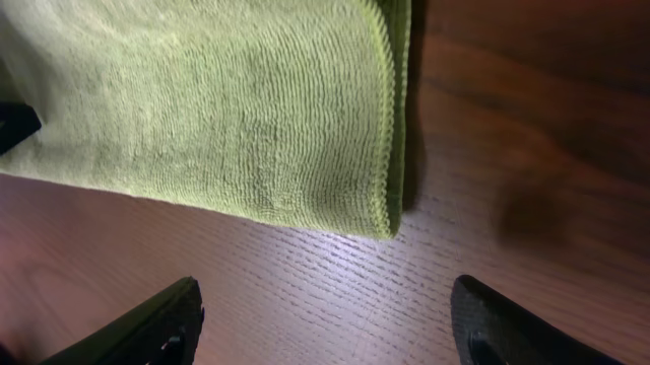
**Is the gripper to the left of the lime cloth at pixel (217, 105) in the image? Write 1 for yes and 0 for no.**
0

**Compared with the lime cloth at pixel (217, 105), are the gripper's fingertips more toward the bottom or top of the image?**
bottom

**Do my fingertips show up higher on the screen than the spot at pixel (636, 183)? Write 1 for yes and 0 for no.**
0

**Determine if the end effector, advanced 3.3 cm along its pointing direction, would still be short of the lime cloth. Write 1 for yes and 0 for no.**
1

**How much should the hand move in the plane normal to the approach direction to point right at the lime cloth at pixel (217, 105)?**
left: 4.4 cm, then up: 4.2 cm

